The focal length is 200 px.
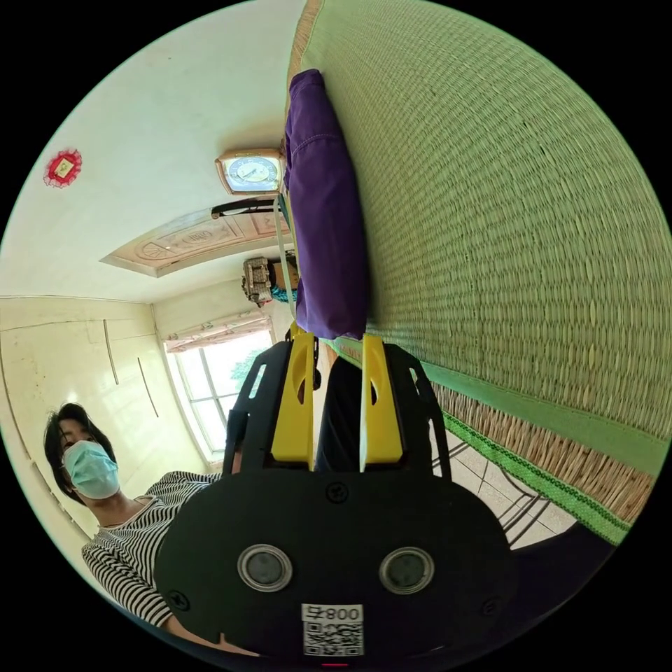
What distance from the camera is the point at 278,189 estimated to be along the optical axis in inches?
40.05

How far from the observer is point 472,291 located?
11.4 centimetres

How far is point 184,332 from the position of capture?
2850mm

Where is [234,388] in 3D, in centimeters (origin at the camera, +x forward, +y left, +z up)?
(345.6, 206.4, -94.5)

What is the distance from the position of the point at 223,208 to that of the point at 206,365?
9.902ft

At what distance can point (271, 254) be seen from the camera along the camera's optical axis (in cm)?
240.7

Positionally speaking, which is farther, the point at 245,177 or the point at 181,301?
the point at 181,301

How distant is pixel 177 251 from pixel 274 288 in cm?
135.8

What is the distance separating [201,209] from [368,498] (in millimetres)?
1815

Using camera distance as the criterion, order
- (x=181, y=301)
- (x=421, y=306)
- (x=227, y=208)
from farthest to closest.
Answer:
(x=181, y=301)
(x=227, y=208)
(x=421, y=306)

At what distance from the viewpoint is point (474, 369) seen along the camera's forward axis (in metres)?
0.123

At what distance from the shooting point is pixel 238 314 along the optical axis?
10.302 feet

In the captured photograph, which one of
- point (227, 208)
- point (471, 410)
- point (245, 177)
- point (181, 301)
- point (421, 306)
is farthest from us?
point (181, 301)

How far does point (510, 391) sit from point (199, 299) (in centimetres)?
386.6

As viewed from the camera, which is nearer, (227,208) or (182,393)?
(227,208)

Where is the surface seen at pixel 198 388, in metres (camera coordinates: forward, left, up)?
(3.267, 2.826, -0.967)

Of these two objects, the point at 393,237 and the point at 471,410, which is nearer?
the point at 471,410

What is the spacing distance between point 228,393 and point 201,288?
2036 mm

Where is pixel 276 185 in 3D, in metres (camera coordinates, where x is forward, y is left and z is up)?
(1.004, 0.406, 1.002)

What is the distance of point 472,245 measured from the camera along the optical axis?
103 millimetres

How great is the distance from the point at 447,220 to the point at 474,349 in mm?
97

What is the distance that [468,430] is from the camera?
13.4 centimetres

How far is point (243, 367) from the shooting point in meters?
3.426
